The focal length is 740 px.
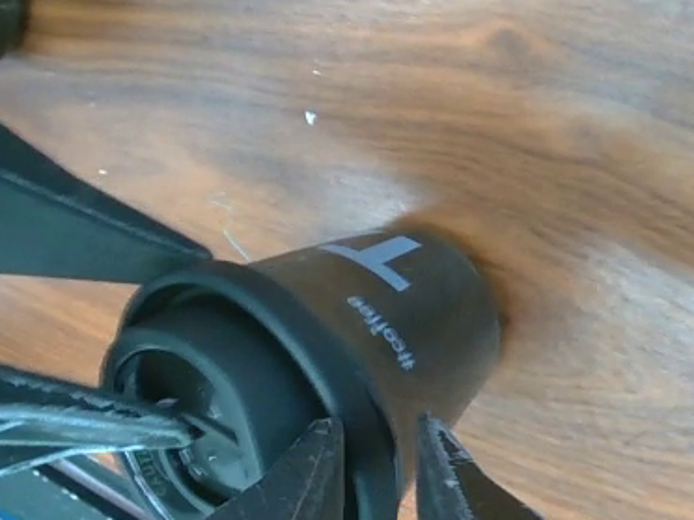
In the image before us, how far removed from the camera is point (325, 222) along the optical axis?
0.862 feet

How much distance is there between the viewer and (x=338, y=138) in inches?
9.80

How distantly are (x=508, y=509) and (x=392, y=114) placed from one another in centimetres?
16.4

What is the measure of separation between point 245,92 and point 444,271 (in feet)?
0.342

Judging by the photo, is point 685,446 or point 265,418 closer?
point 265,418

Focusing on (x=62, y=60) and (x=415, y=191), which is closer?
(x=415, y=191)

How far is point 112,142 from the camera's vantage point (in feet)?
1.034

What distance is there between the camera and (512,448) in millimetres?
245

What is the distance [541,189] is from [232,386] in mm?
113

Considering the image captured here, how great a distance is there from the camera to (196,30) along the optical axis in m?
0.271

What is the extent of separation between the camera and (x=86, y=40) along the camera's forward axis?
30.5 cm

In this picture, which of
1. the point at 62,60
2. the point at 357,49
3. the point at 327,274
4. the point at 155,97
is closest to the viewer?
the point at 327,274

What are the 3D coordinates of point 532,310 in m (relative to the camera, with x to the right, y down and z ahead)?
(0.058, 0.016, 0.226)

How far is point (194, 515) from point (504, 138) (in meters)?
0.134

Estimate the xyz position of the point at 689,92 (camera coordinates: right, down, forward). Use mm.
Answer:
(86, -42, 184)

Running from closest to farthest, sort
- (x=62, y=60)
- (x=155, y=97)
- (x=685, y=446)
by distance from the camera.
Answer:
(x=685, y=446) → (x=155, y=97) → (x=62, y=60)

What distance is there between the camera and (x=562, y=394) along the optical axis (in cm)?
22.8

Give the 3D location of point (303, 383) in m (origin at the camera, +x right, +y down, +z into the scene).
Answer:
(-0.009, 0.026, 0.155)

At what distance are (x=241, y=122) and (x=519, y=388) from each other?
0.136m

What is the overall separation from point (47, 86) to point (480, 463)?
0.788ft

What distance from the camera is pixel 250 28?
0.843ft

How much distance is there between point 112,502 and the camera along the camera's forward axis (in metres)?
0.420

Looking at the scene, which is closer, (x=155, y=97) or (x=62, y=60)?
(x=155, y=97)
